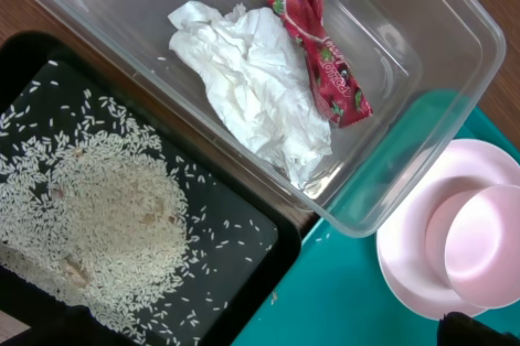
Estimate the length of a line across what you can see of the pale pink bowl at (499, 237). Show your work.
True size ≈ 13.4 cm
Edge pixels: (477, 305), (517, 186)
Apparent size = √((517 - 477)² + (305 - 186)²) = 126 px
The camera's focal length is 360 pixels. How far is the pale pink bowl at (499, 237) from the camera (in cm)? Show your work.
Depth = focal length · true size / apparent size = 360 · 13.4 / 126 = 38.3 cm
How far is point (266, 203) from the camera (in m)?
0.339
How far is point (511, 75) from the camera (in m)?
0.380
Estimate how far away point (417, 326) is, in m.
0.387
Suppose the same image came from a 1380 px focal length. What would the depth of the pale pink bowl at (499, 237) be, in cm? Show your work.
Depth = focal length · true size / apparent size = 1380 · 13.4 / 126 = 146.8 cm
